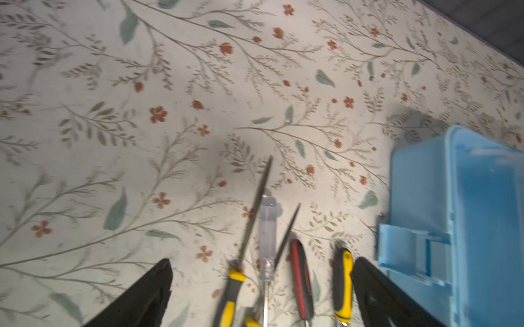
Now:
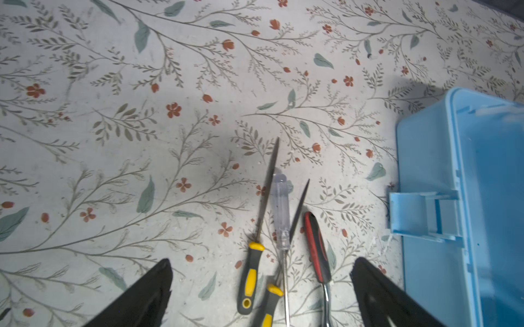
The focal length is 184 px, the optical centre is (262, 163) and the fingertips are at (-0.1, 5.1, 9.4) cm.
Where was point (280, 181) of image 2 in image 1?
[270, 205]
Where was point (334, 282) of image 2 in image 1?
[317, 316]
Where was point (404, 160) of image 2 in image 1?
[397, 191]
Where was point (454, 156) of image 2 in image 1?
[449, 198]
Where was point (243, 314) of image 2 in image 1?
out of view
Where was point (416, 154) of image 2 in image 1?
[410, 187]
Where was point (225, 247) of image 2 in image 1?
[202, 273]
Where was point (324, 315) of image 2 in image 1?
out of view
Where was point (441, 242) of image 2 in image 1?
[429, 286]
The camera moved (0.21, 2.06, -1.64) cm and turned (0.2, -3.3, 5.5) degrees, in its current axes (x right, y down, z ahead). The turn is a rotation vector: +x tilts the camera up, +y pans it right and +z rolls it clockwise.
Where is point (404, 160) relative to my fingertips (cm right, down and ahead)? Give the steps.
Match in image 1: (397, 191)
Lens distortion: small, but non-square pixels can throw off triangulation
Depth ≈ 24.2 cm
Right of the camera = (x − centre x) × depth / focal length = (404 − 262) × 24.2 / 184 = 18.7 cm
Down from the camera = (y − centre y) × depth / focal length = (160 − 163) × 24.2 / 184 = -0.4 cm
Offset = (right, down, depth) − fingertips = (18.7, -0.4, 24.2) − (-0.1, 5.1, 9.4) = (18.8, -5.5, 14.8) cm
Would closing now pinch that exact spot? no
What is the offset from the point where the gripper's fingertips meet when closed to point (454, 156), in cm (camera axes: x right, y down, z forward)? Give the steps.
Match in image 1: (449, 198)
Lens distortion: small, but non-square pixels can throw off triangulation
Depth ≈ 18.4 cm
Right of the camera = (x − centre x) × depth / focal length = (454 − 262) × 18.4 / 184 = 19.2 cm
Down from the camera = (y − centre y) × depth / focal length = (156 − 163) × 18.4 / 184 = -0.7 cm
Offset = (right, down, depth) − fingertips = (19.2, -0.7, 18.4) − (-0.1, 5.1, 9.4) = (19.3, -5.8, 9.0) cm
Would closing now pinch that exact spot? no
